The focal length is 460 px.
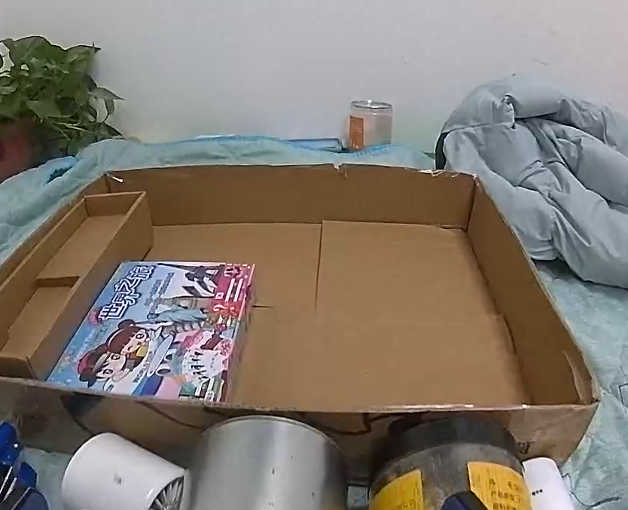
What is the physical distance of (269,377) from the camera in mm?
329

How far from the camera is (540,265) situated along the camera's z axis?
1.591 ft

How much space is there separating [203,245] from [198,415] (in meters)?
0.319

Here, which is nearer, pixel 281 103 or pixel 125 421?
pixel 125 421

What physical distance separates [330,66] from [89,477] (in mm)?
896

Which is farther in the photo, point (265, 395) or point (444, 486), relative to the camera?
point (265, 395)

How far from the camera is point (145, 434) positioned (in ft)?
0.726

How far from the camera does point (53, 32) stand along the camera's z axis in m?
0.875

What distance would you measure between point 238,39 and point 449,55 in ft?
1.413

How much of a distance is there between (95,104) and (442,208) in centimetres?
81.3

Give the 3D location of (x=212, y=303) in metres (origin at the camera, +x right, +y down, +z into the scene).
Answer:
(-0.078, 0.037, 0.352)

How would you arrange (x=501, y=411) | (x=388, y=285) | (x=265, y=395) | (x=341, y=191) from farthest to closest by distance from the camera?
(x=341, y=191) > (x=388, y=285) > (x=265, y=395) > (x=501, y=411)

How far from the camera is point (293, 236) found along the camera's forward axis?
52.0 cm

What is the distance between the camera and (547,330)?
0.958ft

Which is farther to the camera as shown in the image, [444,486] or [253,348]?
[253,348]

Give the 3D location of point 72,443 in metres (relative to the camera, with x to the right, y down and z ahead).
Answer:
(-0.145, 0.111, 0.236)

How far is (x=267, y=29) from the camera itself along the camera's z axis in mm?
884

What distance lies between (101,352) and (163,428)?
11.1 cm

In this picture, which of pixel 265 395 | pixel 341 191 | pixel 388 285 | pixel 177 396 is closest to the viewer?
pixel 177 396

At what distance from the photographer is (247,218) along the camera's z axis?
551mm

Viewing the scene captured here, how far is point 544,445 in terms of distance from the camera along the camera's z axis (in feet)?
0.694

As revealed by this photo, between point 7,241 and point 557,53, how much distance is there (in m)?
1.090

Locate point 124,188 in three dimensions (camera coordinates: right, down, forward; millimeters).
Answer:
(-229, -89, 538)
